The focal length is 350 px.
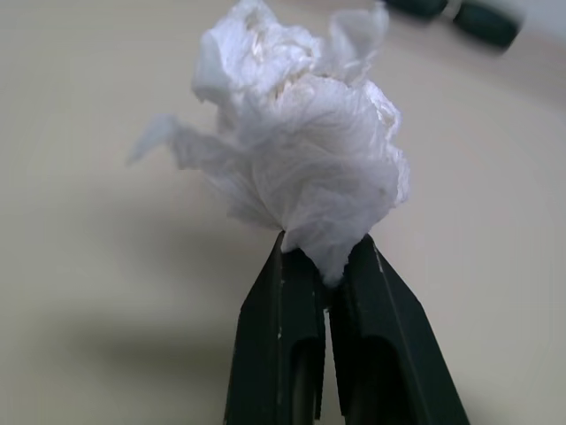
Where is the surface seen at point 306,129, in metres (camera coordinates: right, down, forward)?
(0.005, -0.016, 0.069)

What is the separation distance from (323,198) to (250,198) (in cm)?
2.1

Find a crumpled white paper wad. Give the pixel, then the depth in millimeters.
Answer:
(301, 159), 70 millimeters

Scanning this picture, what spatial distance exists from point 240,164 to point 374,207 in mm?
31

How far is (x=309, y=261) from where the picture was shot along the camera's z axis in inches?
2.70

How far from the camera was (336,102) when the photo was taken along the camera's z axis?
70 mm

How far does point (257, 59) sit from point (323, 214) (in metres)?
0.04

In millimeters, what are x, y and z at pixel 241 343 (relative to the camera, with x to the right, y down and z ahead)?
(-6, 23, 61)

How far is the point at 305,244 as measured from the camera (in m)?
0.07

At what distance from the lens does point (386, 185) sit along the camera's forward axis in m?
0.07

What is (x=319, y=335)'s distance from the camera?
6.0 cm

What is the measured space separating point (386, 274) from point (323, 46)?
0.05 meters

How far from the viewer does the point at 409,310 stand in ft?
0.21

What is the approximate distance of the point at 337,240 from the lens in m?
0.07

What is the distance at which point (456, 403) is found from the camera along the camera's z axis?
0.06 m
